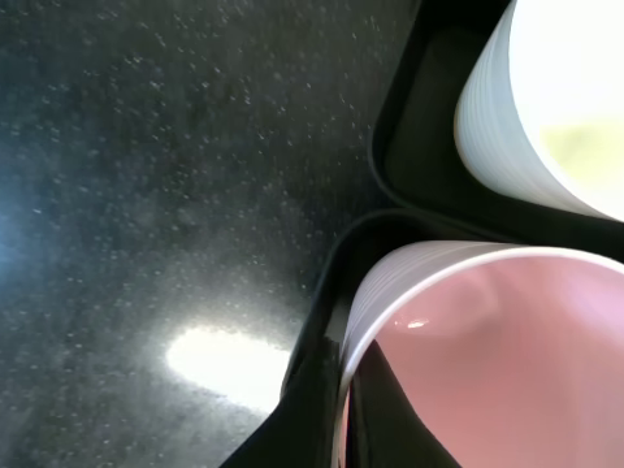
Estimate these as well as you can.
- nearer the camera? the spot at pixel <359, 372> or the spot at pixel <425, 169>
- The spot at pixel <359, 372>.
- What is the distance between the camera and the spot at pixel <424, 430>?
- 2.6 inches.
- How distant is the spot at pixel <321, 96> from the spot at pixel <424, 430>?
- 5.6 inches.
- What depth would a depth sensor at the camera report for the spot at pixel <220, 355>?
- 7.1 inches.
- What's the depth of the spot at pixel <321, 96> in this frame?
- 6.9 inches.
